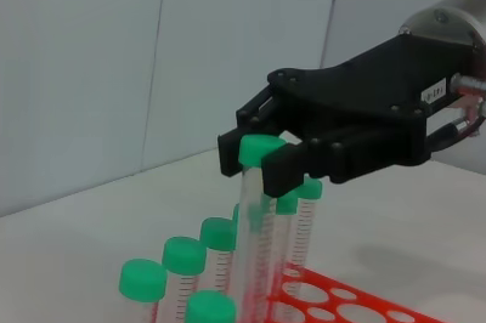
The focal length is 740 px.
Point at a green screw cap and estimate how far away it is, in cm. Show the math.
Position in the image: (210, 311)
Edge pixels: (186, 315), (235, 315)
Size in the image = 235 - 186 = 49 px
Actual size ≈ 2.0 cm
Depth = focal length * actual size / size in the image = 740 * 2.0 / 49 = 30.2 cm
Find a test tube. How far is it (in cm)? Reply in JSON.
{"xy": [143, 276], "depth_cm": 32.4}
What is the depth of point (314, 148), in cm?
34.6
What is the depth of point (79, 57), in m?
0.668
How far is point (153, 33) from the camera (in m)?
0.740
